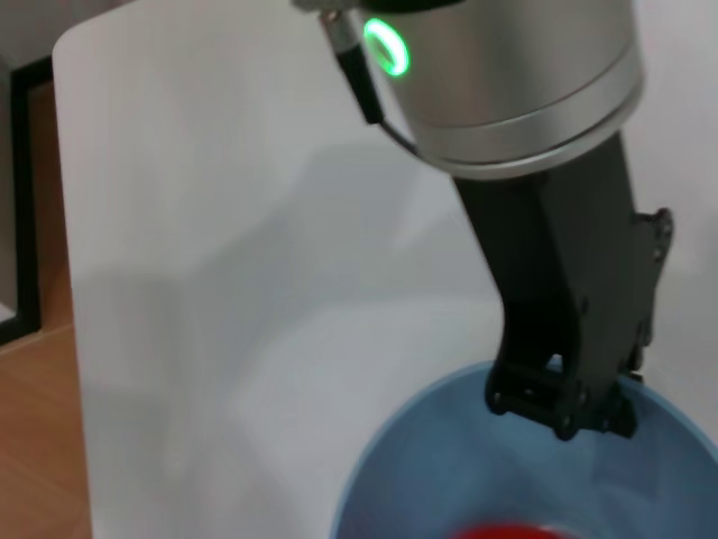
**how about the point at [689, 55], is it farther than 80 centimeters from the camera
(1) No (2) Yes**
1

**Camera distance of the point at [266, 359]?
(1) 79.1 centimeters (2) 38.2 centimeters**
2

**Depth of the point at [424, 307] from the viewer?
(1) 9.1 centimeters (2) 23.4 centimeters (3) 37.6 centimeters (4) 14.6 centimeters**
3

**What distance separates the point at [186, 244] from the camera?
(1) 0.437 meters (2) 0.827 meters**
1

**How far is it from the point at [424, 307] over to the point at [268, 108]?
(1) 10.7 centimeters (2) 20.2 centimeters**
2

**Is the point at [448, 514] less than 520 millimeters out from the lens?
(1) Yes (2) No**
1

